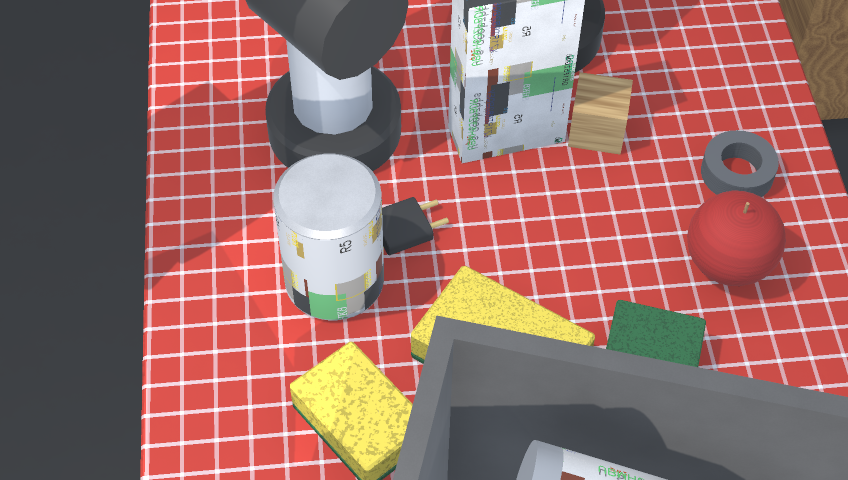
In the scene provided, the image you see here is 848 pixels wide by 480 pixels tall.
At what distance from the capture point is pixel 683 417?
2.440 ft

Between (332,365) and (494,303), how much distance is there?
124 mm

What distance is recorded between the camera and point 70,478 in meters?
1.696

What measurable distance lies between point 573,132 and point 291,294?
264mm

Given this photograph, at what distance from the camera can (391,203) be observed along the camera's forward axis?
3.476 feet

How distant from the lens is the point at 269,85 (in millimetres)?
1130

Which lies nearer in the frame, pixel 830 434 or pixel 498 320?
pixel 830 434

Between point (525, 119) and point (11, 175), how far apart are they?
1138mm

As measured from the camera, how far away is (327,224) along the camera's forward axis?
91.1cm

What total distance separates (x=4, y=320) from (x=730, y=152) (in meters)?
1.115

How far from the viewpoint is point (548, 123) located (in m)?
1.070

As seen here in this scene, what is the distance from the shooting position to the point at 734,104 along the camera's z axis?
1.121 metres

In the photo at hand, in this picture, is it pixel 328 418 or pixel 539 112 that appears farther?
pixel 539 112

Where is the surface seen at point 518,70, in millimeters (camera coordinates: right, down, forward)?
(70, -126, 1009)

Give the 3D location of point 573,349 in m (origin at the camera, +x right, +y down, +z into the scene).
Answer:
(0.080, 0.059, 0.729)

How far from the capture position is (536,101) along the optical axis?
3.426 ft

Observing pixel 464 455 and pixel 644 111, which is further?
pixel 644 111
